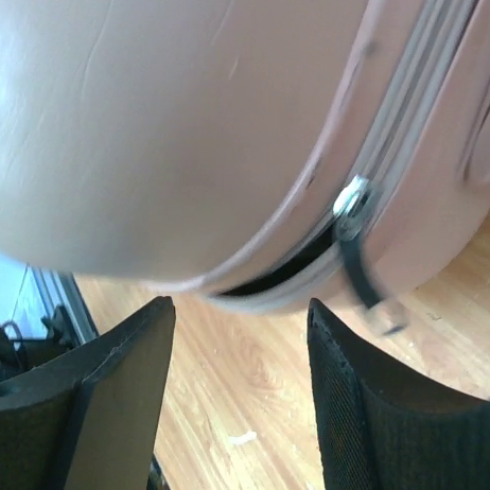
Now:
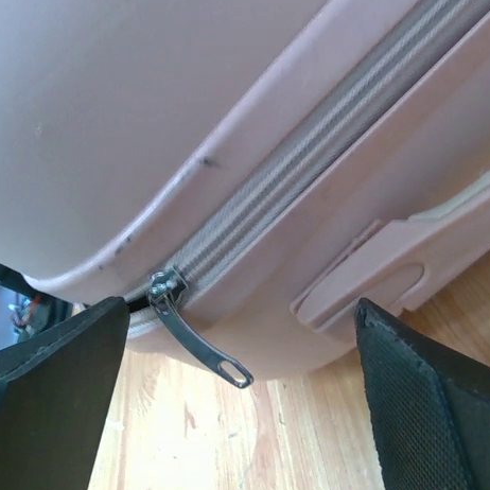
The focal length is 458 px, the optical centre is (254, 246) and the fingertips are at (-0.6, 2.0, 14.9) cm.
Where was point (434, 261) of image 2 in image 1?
out of view
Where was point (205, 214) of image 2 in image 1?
[376, 106]
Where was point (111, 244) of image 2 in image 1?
[301, 178]
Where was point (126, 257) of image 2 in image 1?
[316, 185]
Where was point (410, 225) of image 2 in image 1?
out of view
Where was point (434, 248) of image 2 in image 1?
out of view
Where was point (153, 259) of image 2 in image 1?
[336, 178]
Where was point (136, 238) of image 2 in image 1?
[325, 159]
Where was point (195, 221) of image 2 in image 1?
[369, 116]
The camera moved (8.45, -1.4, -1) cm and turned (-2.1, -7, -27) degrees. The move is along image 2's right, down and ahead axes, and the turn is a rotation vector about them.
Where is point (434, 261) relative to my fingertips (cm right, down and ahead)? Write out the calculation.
Match in image 1: out of view, so can't triangulate
Depth by eye: about 14.4 cm
Right of the camera = (x - centre x) * depth / focal length = (434 - 254) * 14.4 / 458 = 5.7 cm
Down from the camera = (y - centre y) * depth / focal length = (261 - 246) * 14.4 / 458 = 0.5 cm
From the fingertips = (right, down, depth) - fingertips = (5.7, 0.5, 14.4) - (-0.6, 2.0, 14.9) = (6.3, -1.5, -0.5) cm
Would the fingertips close on that exact spot? no
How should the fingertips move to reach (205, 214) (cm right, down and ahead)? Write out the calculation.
Match in image 1: (376, 106)
Lens distortion: small
Corrected for the turn = (376, 106) rotated by (2.1, 7, 27) degrees = (496, 169)
Parallax in x = 496 - 205 = 291 px
Pixels from centre = 496 - 254 = 242 px
Depth = (focal length * move right - pixels from centre * move ahead) / parallax = (458 * 8.45 - 242 * (-1)) / 291 = (3870.1 - (-242)) / 291 = 4112.1 / 291 = 14.1 cm
Right of the camera = (x - centre x) * depth / focal length = (205 - 254) * 14.1 / 458 = -1.5 cm
Down from the camera = (y - centre y) * depth / focal length = (214 - 246) * 14.1 / 458 = -1.0 cm
From the fingertips = (right, down, depth) - fingertips = (-1.5, -1.0, 14.1) - (-0.6, 2.0, 14.9) = (-0.9, -3.0, -0.8) cm
Would the fingertips close on that exact spot? no
